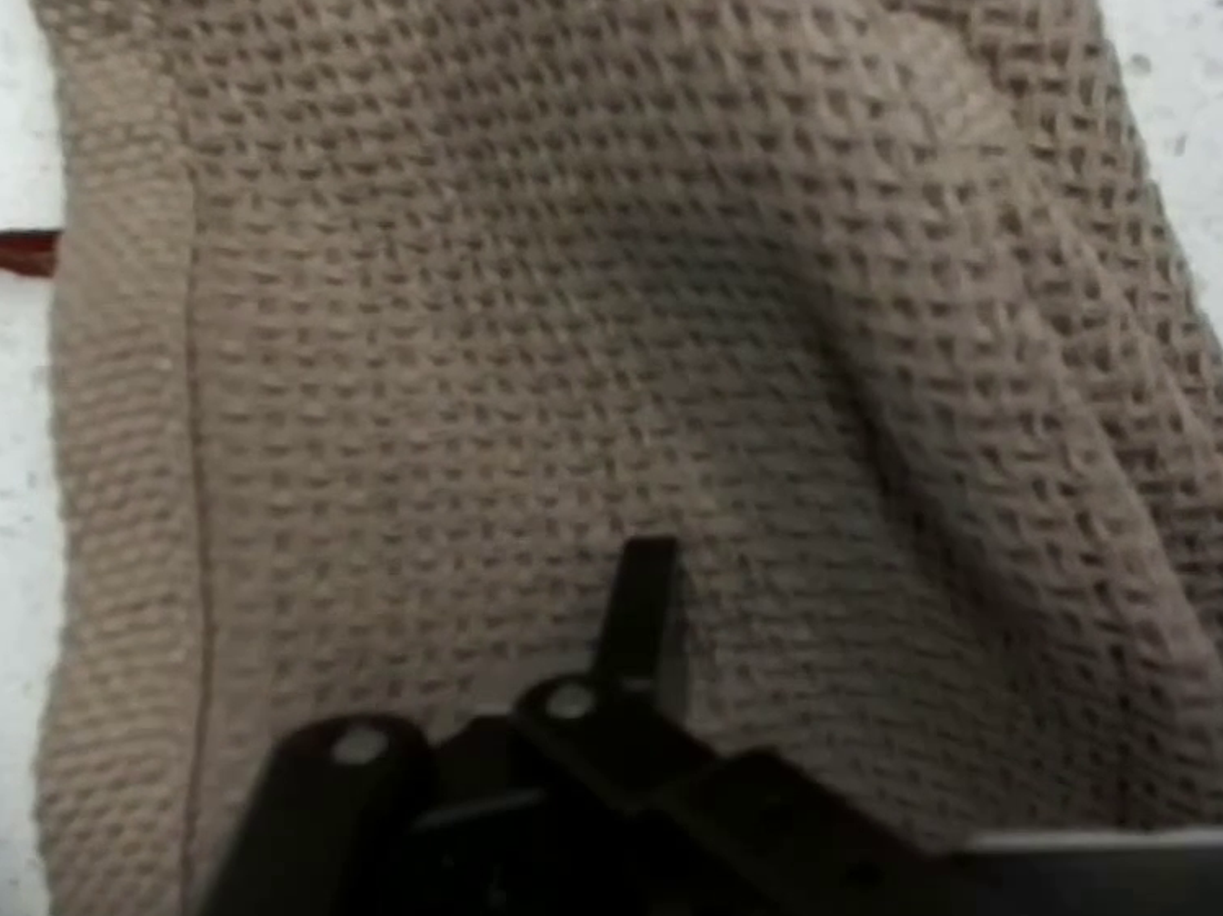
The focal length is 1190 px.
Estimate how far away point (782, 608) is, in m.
0.164
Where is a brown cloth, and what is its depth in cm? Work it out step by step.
Position in the image: (618, 217)
Edge pixels: (59, 459), (1198, 311)
Apparent span = √((1198 − 59)² + (459 − 311)²) = 1149 px
Real span ≈ 14.8 cm
Depth = focal length × real span / apparent span = 1190 × 14.8 / 1149 = 15.3 cm
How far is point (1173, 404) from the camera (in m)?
0.144
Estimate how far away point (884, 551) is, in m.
0.157
